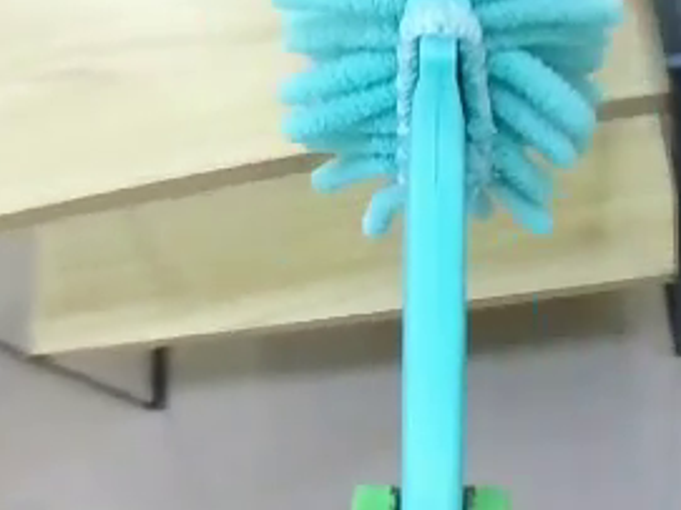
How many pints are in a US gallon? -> Eight pints
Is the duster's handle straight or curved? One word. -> Straight
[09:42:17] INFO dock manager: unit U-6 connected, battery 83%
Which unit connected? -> The unit that connected was U-6.
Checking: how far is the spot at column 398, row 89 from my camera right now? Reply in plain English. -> Around 14.6 centimetres.
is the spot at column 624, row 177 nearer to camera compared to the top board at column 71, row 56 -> No
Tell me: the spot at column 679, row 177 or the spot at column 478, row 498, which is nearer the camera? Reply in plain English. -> The spot at column 478, row 498 is in front.
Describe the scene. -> A teal duster with a fluffy, fingered head is held by a gripper with green tips. Behind it is a piece of pale wooden furniture with dark, thin legs. The floor below is plain and greyish.
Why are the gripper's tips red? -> The gripper's tips are green, not red.
